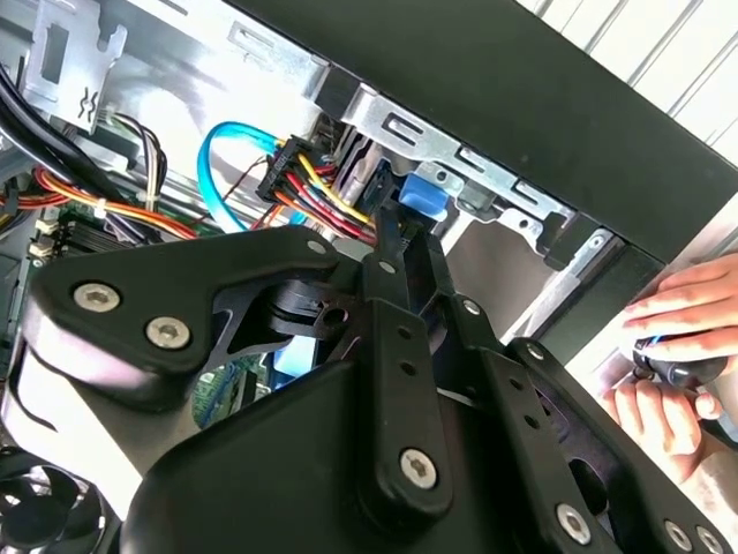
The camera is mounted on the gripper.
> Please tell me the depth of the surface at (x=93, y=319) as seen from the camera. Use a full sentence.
The z-distance from the camera to the surface at (x=93, y=319) is 67 millimeters.
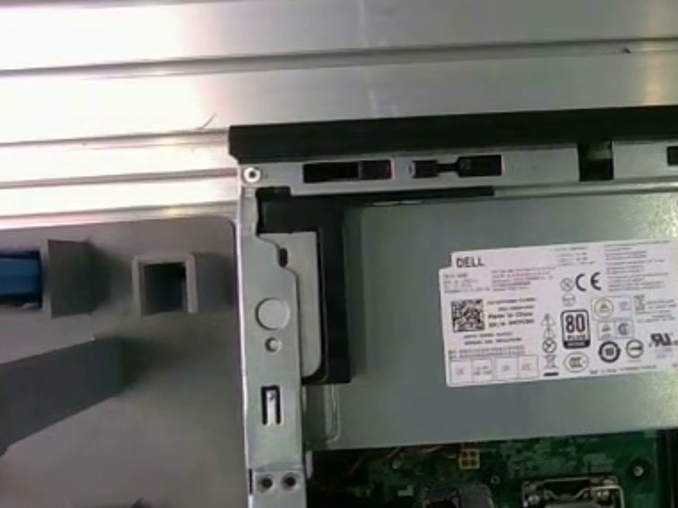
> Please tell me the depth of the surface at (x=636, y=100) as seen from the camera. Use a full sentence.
The z-distance from the camera to the surface at (x=636, y=100) is 370 millimeters.
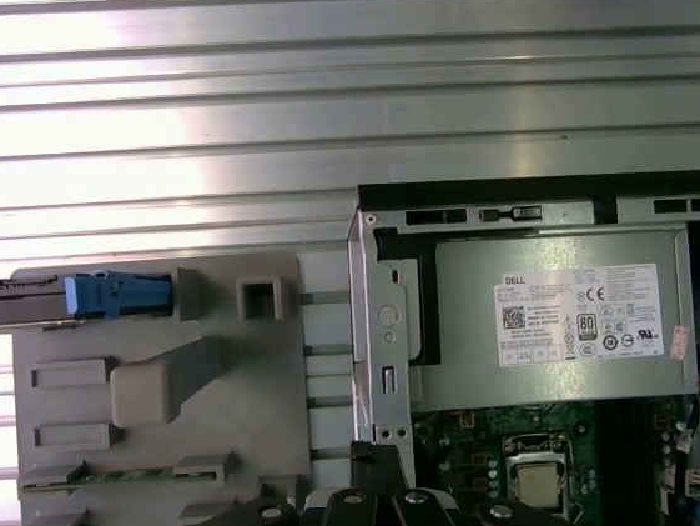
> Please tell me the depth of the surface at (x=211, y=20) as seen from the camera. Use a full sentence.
The z-distance from the camera to the surface at (x=211, y=20) is 388 millimeters.
